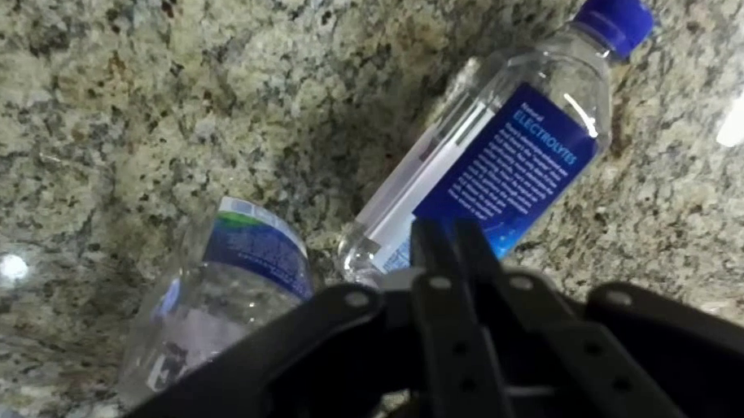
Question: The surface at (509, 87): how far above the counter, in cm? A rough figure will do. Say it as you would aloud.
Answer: Five centimetres.

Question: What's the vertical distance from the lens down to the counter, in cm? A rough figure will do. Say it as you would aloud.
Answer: Thirty-one centimetres.

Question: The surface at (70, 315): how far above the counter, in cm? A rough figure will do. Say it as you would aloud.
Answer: Five centimetres.

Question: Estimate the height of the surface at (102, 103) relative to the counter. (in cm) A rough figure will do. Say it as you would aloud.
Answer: Zero centimetres.

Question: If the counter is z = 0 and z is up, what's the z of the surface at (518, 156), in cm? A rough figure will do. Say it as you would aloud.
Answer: Seven centimetres.

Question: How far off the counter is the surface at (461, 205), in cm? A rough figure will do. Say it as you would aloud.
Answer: Seven centimetres.

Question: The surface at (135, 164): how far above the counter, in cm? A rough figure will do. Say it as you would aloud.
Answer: Zero centimetres.

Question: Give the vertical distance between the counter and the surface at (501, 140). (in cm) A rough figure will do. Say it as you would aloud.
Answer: Six centimetres.

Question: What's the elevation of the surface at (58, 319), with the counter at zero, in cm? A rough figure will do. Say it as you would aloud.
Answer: Six centimetres.

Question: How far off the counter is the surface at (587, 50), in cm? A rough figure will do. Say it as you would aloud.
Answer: Five centimetres.

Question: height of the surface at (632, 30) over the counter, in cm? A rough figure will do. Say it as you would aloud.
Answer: Five centimetres.

